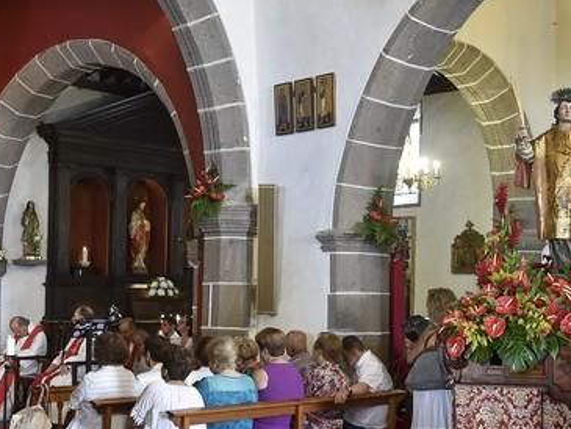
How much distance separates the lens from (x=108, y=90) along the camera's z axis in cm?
1318

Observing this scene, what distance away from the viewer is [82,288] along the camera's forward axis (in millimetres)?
12952

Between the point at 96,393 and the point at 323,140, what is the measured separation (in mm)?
3164

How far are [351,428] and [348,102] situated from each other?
274cm

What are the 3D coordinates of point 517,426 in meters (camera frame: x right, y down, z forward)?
(1.20, 1.10, 5.16)

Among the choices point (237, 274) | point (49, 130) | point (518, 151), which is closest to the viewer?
point (518, 151)

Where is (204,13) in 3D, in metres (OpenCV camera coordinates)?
(-0.68, -1.68, 8.50)

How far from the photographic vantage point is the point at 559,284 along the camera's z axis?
16.9 feet

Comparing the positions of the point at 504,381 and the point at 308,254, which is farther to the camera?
the point at 308,254

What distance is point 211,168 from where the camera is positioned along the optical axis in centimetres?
859

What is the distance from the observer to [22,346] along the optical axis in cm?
977

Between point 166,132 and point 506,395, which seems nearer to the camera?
point 506,395

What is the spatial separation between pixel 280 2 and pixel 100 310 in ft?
19.8

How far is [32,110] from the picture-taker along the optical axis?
38.0ft

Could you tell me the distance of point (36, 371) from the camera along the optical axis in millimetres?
9707

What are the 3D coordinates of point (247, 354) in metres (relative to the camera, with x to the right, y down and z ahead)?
(-0.23, 0.88, 6.23)

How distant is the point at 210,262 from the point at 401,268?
64.6 inches

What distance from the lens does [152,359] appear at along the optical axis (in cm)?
606

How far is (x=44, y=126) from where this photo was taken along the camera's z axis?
497 inches

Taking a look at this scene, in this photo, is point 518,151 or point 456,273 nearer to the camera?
point 518,151

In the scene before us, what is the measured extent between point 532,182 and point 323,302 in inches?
91.8

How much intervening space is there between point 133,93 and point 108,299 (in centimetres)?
276

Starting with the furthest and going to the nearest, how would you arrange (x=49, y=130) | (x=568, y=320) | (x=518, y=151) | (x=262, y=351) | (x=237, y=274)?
(x=49, y=130) > (x=237, y=274) > (x=262, y=351) > (x=518, y=151) > (x=568, y=320)
